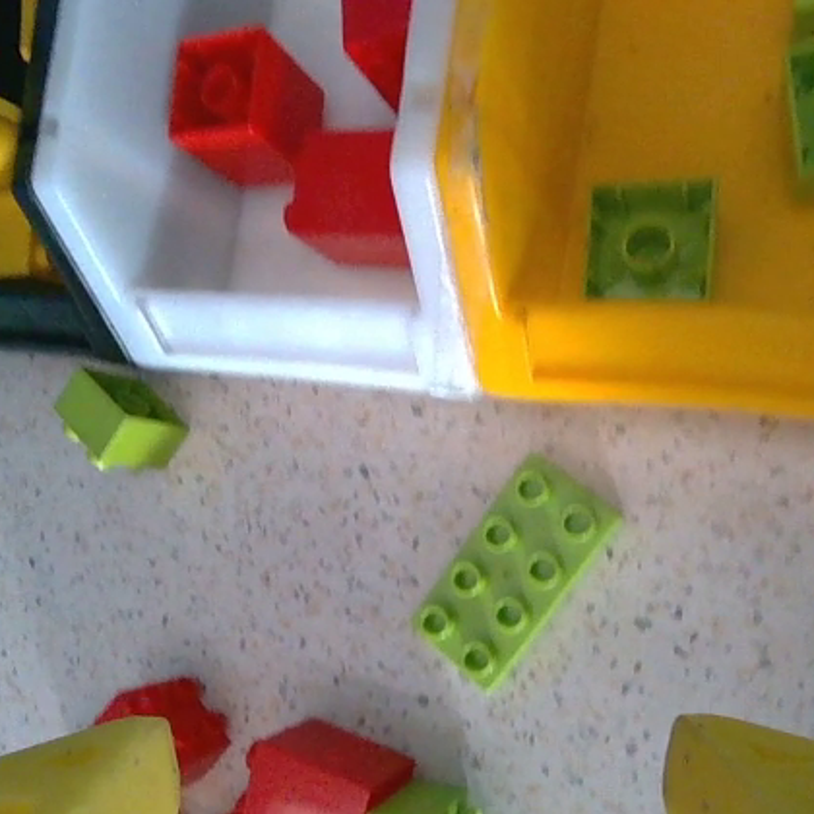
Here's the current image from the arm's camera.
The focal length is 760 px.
Q1. Which vertical direction in the image takes the gripper toward the white container @ (192, 266), down or up?
A1. Up.

Q2. From the camera's view, is the white container @ (192, 266) to the right of my hand?
A2. No.

Q3. In the camera's frame, what displacement brings the yellow bin @ (574, 121) to where the lime green lego @ (545, 528) is? Give left/right, up/down and forward/back. Report lengths in cm.
A3. Left by 0.8 cm; down by 11.4 cm; forward by 0.0 cm.

